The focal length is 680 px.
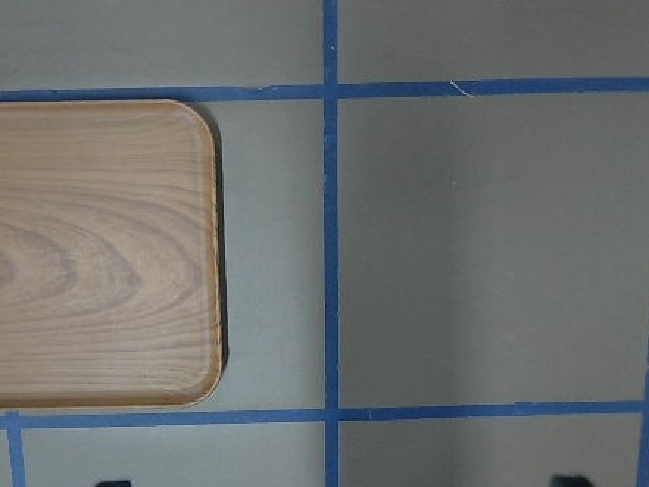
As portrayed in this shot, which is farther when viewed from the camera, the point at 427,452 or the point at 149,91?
the point at 427,452

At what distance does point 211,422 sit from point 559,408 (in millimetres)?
267

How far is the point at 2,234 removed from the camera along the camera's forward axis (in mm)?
477

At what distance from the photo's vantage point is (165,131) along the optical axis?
47.2 cm

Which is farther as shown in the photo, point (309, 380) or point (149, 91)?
point (309, 380)

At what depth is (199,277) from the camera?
0.492 m

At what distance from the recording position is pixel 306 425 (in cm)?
52.0

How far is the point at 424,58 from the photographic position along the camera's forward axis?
475mm

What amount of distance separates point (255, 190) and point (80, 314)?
0.519 feet

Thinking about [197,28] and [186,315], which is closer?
[197,28]

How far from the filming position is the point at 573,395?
529 mm

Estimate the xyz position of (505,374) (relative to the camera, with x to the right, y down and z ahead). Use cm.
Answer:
(13.6, 9.9, 52.2)

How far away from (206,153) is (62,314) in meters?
0.160

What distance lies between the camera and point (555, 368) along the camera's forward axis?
0.524 metres

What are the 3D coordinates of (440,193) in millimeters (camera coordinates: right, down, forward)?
(83, -36, 494)

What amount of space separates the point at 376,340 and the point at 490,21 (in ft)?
0.787

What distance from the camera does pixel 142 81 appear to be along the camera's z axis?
0.465 meters
